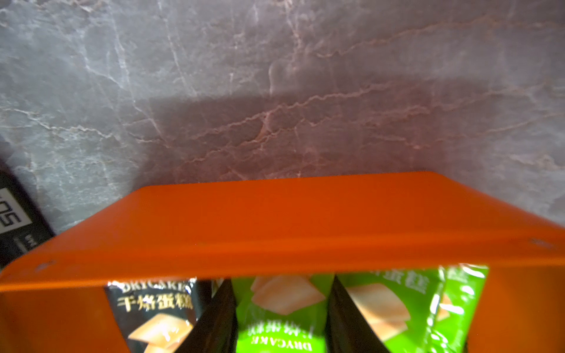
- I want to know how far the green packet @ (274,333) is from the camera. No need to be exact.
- Approximately 8 centimeters
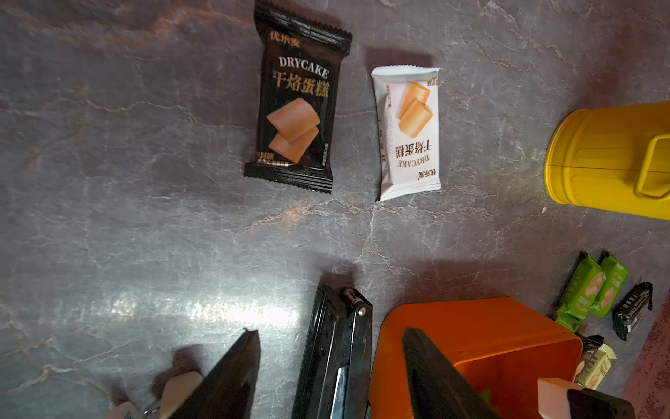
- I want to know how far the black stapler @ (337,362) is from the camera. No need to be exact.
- Approximately 16 centimeters
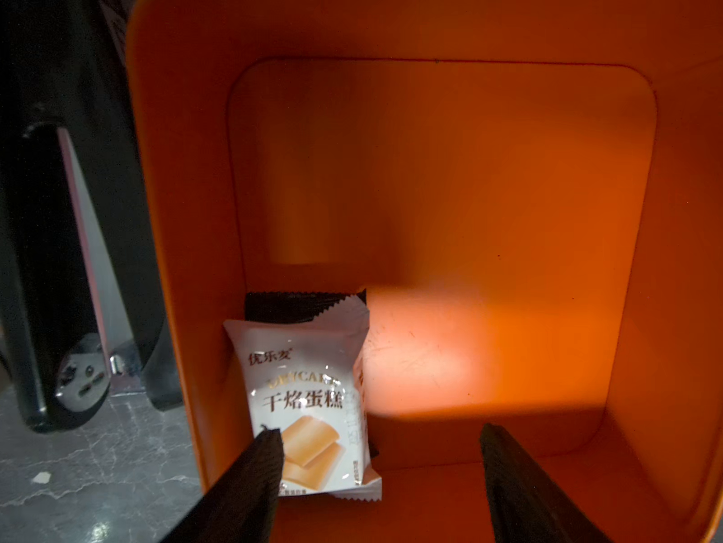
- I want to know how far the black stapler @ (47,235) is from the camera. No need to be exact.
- Approximately 11 centimeters
